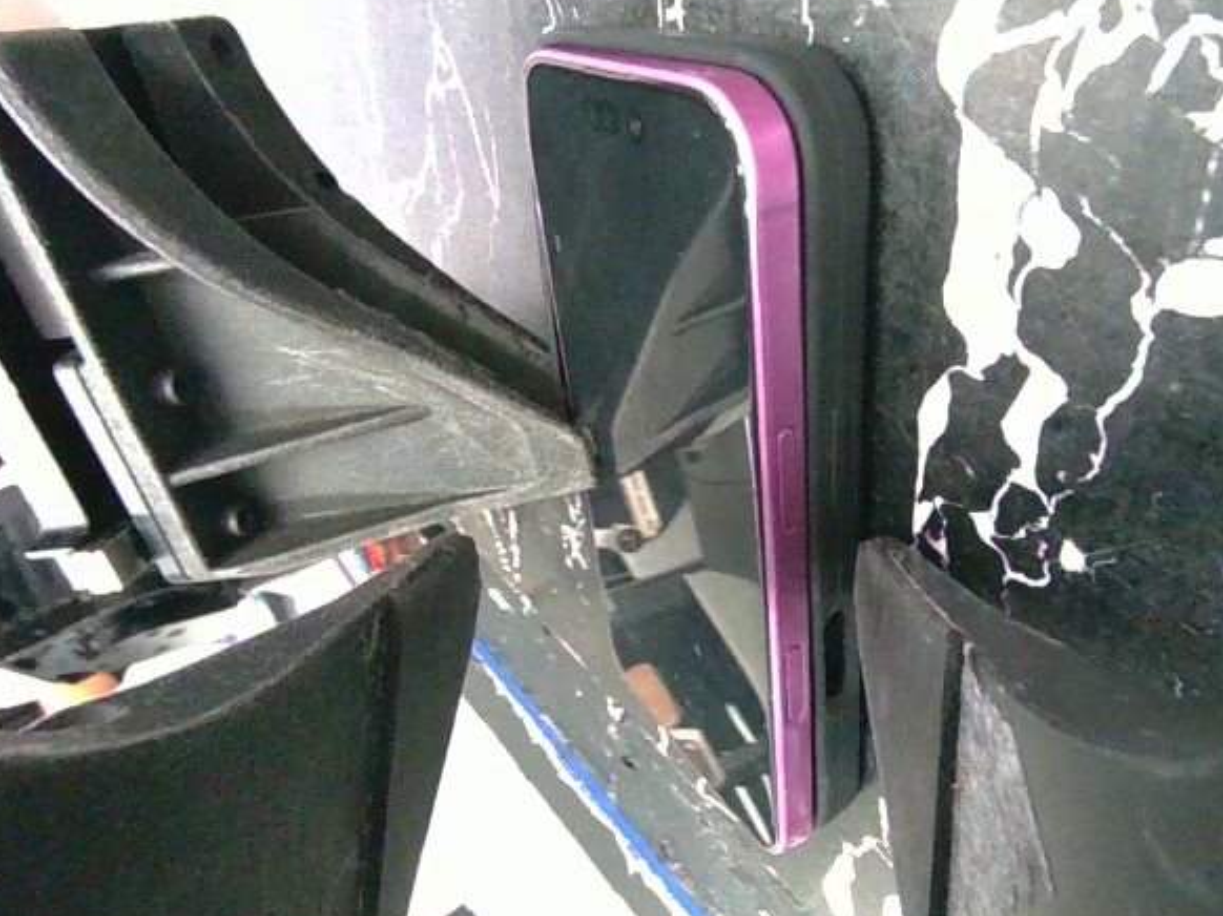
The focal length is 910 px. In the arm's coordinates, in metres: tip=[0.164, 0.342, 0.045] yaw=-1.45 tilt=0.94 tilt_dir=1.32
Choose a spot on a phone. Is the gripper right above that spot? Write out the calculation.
Phone: pixel (698, 133)
Going straight down, the gripper lands at: (708, 530)
Error right in the image ≈ 0.002 m
Error up in the image ≈ 0.066 m
Image right, in the arm's axes = (cos(yaw), sin(yaw)) = (cos(-1.45), sin(-1.45)) = (0.121, -0.993)
Image up, in the arm's axes = (-sin(yaw), cos(yaw)) = (0.993, 0.121)
Move = error right * image right + error up * image up = 0.002 * (0.121, -0.993) + 0.066 * (0.993, 0.121) = (0.066, 0.006) m
Target = tip + move = (0.164, 0.342) + (0.066, 0.006) = (0.230, 0.348) m
Distance to move = sqrt(0.066^2 + 0.006^2) = 0.066 m
Lined up (within 0.02 m)? 0.066 >= 0.02, so no
